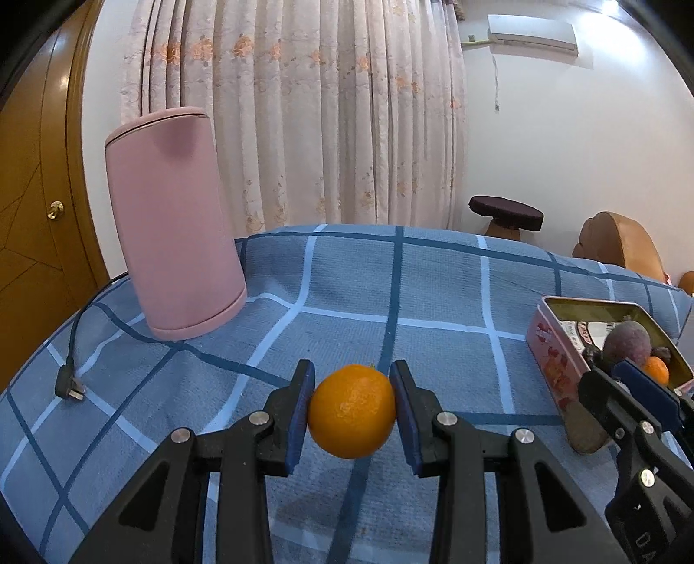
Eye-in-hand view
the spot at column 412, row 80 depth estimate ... 49.2 inches
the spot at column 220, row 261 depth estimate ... 10.0 inches
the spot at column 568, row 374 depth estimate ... 6.0 inches
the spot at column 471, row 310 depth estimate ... 10.6 inches
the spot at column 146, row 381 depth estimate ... 7.4 inches
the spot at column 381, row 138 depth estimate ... 48.1 inches
